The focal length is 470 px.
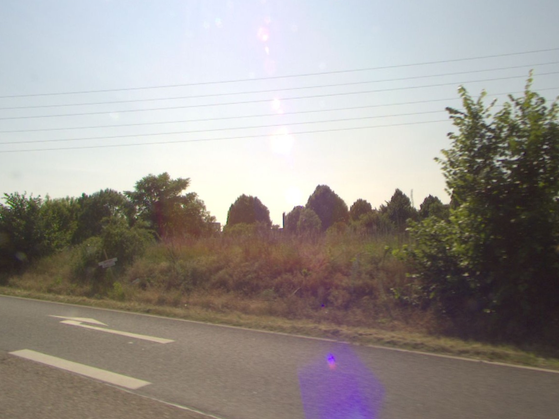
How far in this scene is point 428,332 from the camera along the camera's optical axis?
864 centimetres

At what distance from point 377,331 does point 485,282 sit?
7.61 ft

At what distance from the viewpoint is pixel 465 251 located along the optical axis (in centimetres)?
911

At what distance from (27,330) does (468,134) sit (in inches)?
368

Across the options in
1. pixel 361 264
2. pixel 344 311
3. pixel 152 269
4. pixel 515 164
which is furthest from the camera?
pixel 152 269

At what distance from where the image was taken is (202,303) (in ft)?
43.0

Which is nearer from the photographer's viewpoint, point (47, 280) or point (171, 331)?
point (171, 331)

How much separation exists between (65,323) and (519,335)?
27.9 feet

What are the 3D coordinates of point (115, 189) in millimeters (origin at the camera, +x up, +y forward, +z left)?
(2576, 68243, 22972)

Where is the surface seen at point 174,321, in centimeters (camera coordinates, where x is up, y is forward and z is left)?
(-222, 964, 214)

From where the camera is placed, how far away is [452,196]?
984 cm

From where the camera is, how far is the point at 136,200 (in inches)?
2356

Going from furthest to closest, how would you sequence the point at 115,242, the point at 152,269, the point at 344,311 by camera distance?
the point at 115,242 > the point at 152,269 > the point at 344,311

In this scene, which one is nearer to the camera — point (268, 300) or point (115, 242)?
point (268, 300)

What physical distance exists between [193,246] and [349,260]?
353 inches

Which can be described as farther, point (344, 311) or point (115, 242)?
point (115, 242)

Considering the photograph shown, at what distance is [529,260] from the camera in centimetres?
784

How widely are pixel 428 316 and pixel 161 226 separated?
57214mm

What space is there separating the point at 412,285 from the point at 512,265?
2.04 m

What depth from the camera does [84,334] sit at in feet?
27.2

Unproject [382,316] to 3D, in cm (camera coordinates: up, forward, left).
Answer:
(-220, 986, -221)

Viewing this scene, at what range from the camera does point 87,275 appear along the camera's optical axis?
1881 centimetres

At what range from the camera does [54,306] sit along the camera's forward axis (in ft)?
40.5
